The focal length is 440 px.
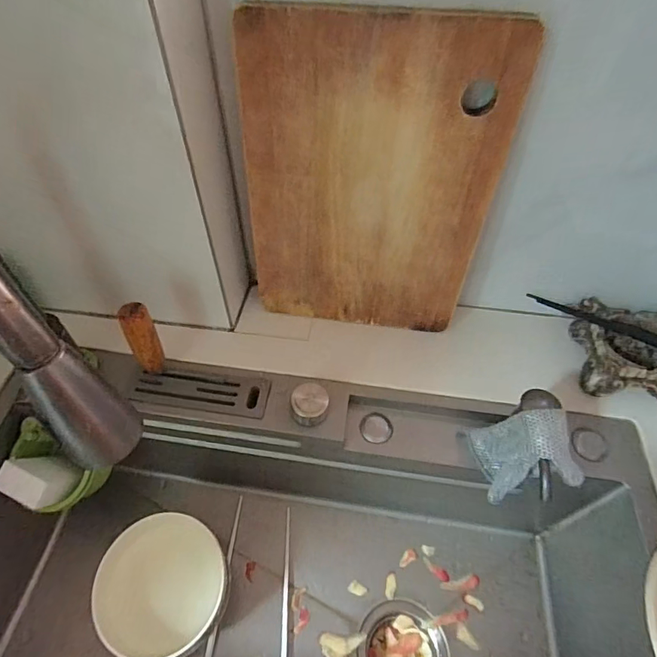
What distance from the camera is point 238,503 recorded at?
0.641 meters

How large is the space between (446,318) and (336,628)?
1.367 ft

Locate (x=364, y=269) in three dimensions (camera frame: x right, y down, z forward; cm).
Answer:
(4.3, -7.0, 52.2)

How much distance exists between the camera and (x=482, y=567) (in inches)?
23.73

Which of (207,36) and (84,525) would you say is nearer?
(207,36)

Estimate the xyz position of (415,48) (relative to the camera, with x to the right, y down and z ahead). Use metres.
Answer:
(0.069, -0.225, 0.352)

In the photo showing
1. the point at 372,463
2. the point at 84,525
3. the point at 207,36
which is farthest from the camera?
the point at 84,525

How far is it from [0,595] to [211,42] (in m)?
0.669

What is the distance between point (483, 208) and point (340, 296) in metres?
0.199

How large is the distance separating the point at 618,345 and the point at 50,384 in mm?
593

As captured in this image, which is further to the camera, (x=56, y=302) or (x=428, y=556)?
(x=428, y=556)

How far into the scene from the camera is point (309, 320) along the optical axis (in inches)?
23.19

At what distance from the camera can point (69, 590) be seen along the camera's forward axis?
0.562 metres

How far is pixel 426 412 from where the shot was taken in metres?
0.540

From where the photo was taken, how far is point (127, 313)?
17.95 inches

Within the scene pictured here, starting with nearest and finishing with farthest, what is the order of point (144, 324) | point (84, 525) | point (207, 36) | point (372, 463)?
1. point (207, 36)
2. point (144, 324)
3. point (372, 463)
4. point (84, 525)

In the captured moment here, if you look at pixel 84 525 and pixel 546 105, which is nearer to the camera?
pixel 84 525

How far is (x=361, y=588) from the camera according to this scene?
0.587m

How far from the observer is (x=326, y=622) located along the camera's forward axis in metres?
0.563

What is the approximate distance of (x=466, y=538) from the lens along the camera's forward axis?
0.620 meters

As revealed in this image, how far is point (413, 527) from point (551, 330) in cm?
33.6

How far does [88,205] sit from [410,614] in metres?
0.633

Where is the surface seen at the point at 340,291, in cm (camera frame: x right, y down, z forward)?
(1.5, -4.7, 55.4)
